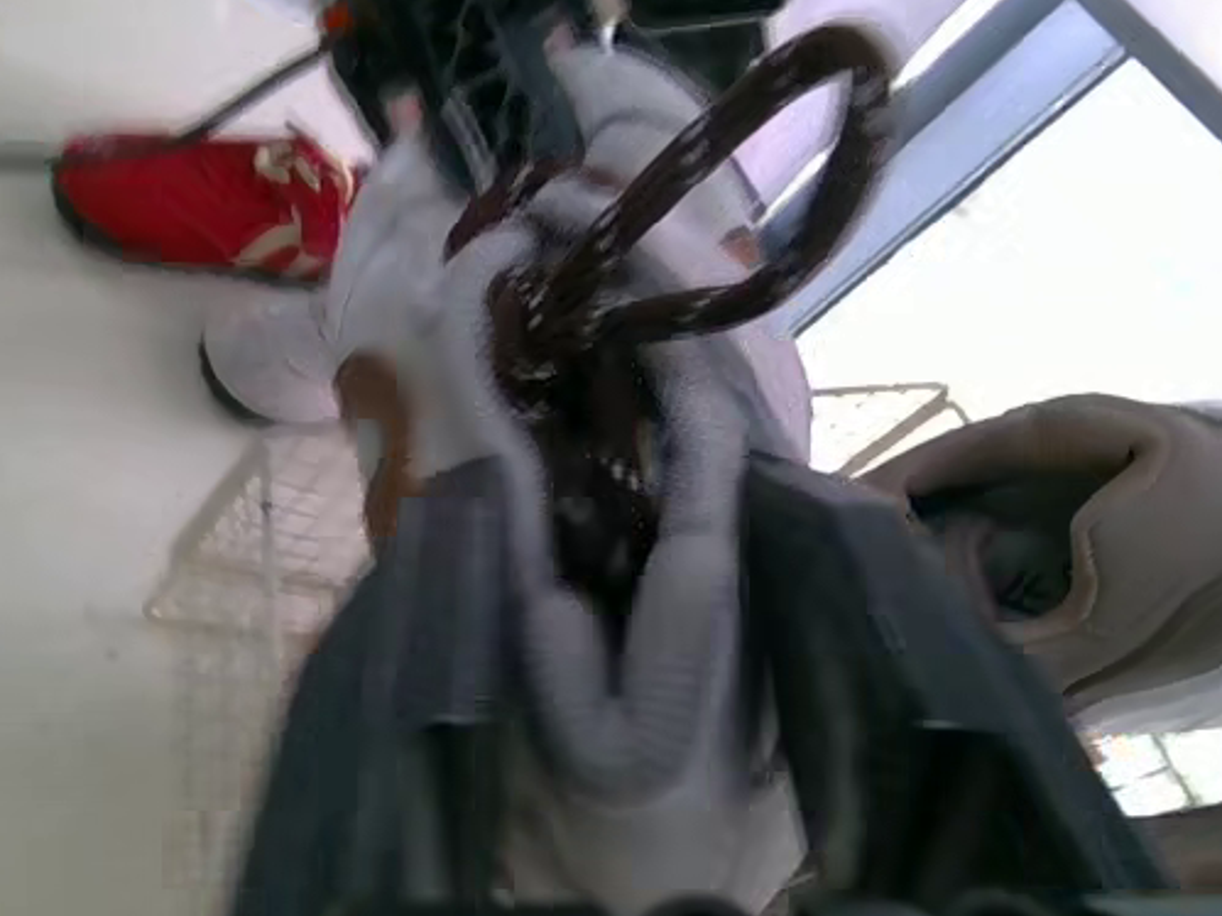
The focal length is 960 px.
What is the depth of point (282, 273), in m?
0.464
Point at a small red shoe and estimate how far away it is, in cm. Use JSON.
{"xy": [236, 206], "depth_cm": 43.3}
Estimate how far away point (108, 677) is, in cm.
32.3
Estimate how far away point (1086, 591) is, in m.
0.208
